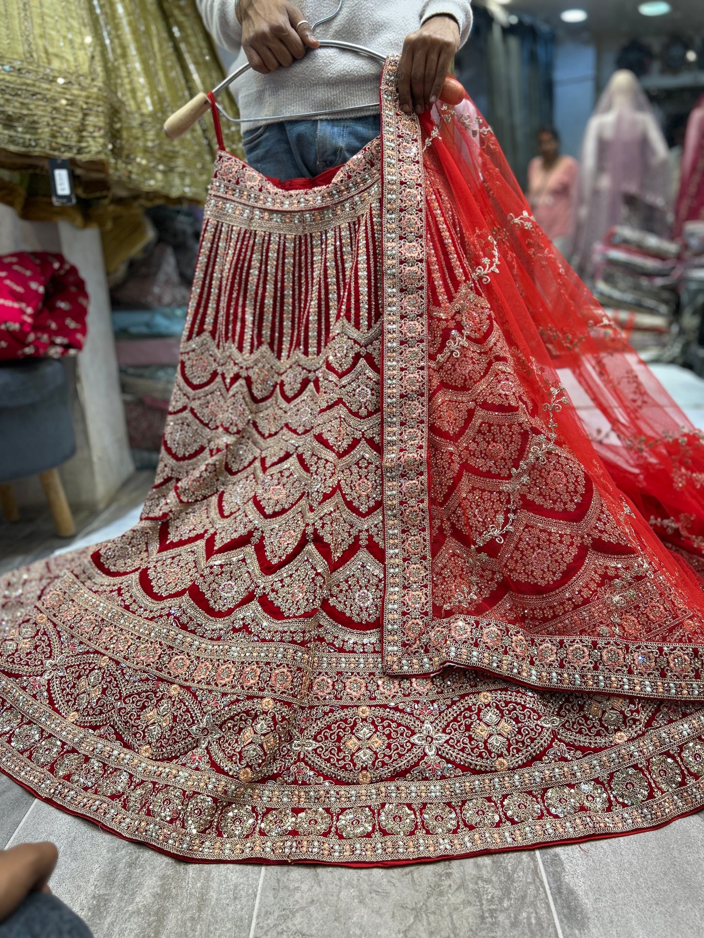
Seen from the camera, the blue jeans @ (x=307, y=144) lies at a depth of 4.8 feet.
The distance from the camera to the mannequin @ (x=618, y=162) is 12.5 feet.
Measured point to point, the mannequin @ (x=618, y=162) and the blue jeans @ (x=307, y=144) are 8.9 feet apart.
